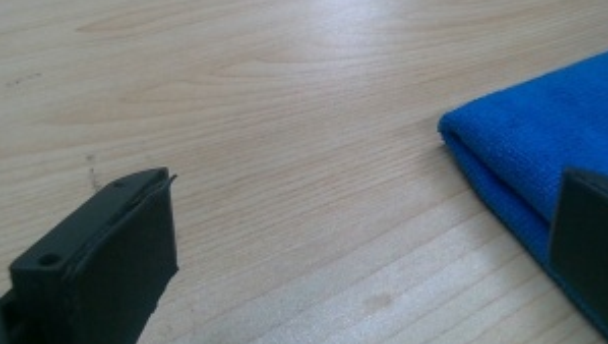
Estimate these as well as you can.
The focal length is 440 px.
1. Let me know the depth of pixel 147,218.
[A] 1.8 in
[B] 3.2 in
B
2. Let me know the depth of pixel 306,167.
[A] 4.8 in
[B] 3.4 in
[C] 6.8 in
C
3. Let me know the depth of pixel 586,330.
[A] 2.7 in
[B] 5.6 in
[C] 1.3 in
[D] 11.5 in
B
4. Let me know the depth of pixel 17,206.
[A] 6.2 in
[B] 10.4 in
A
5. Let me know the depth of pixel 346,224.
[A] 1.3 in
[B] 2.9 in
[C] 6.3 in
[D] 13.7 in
C
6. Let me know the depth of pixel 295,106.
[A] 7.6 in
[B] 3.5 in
A
